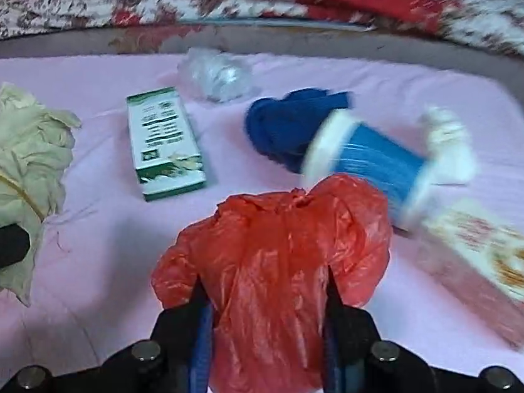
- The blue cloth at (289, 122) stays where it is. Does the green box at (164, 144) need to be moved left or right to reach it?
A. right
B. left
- A. right
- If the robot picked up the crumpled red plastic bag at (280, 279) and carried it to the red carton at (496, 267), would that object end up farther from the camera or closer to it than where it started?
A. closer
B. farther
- B. farther
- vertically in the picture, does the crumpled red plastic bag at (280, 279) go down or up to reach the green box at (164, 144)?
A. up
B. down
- A. up
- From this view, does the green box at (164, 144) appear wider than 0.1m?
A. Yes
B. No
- B. No
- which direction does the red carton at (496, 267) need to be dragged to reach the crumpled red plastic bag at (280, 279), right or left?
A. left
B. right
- A. left
